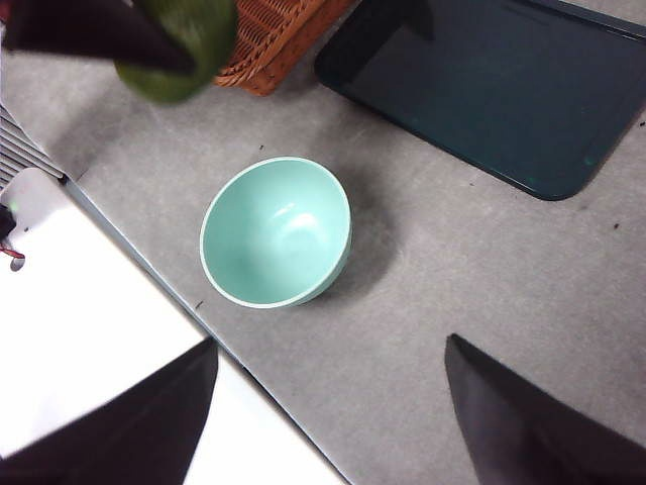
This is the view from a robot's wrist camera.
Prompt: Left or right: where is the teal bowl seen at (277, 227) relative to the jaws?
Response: left

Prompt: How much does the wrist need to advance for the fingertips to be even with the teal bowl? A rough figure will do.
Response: 265 mm

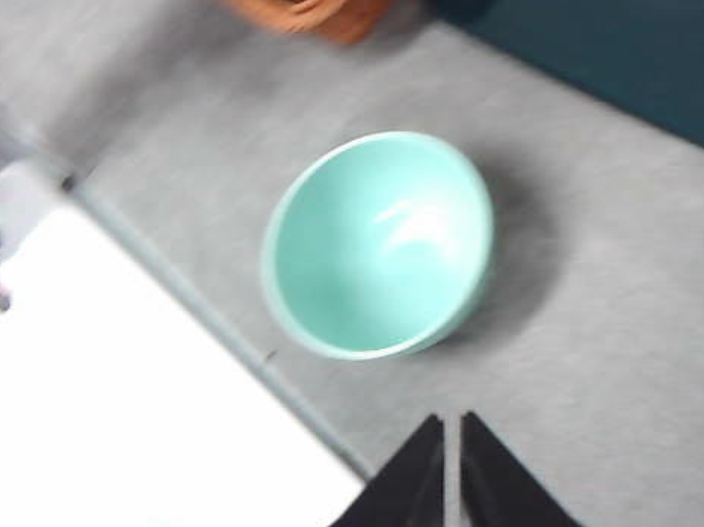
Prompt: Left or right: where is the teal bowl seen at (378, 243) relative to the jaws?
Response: left

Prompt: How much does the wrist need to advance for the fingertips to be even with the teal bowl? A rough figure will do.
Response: 268 mm

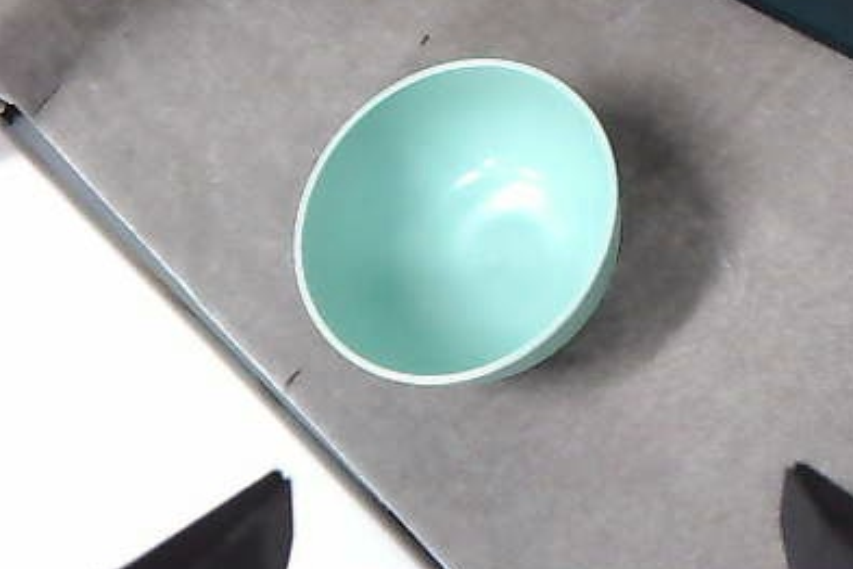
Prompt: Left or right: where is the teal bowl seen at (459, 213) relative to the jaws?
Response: left

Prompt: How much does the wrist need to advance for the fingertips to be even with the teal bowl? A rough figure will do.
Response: 269 mm

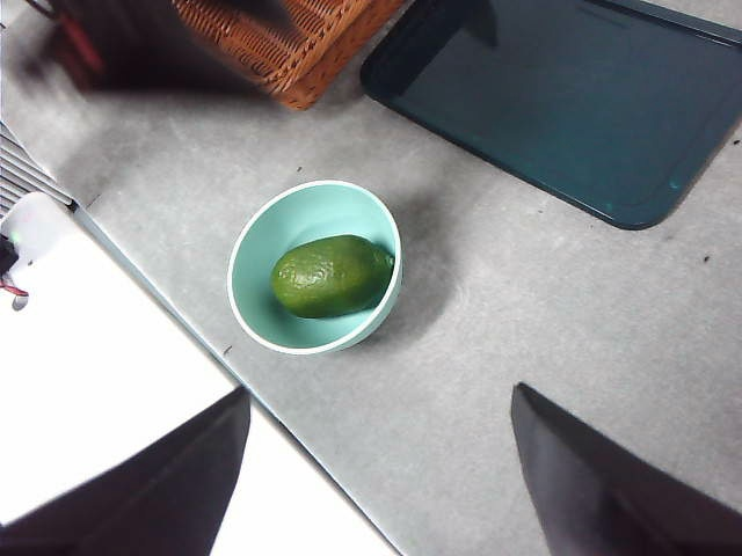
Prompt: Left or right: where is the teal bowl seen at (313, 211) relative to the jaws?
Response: left

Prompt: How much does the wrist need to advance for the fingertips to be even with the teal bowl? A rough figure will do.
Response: 265 mm

